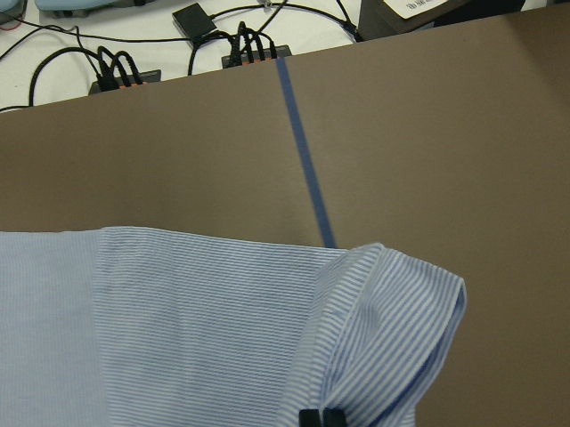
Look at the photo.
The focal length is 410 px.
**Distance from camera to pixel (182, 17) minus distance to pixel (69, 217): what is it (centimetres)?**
23.7cm

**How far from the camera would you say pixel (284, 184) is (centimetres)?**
36.6cm

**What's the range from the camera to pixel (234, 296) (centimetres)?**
32.5cm

